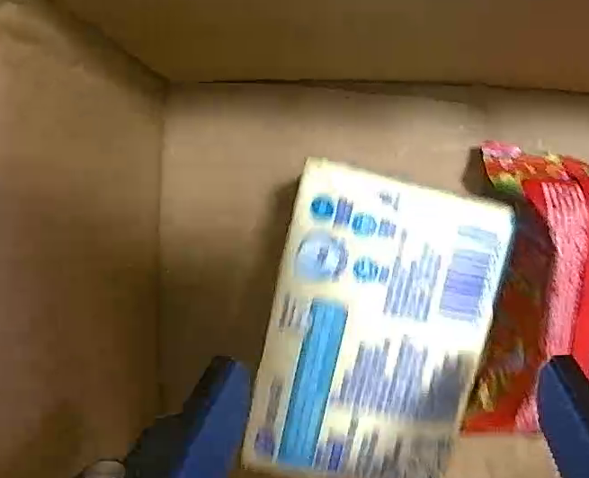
Q1. Tell me by how much the spot at [290, 117] is farther from the camera than the spot at [298, 375]. (Unit: cm) Roughly is fine. Number only.
A1. 4

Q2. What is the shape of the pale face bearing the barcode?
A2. The face is rectangular.

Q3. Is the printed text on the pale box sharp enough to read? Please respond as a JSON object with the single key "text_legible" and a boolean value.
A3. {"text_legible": false}

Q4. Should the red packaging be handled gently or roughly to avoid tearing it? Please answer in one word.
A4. Gently

Q5. distance between the spot at [290, 117] and the open cardboard box at [54, 236] in cm? Roughly is fine. Number only.
A5. 10

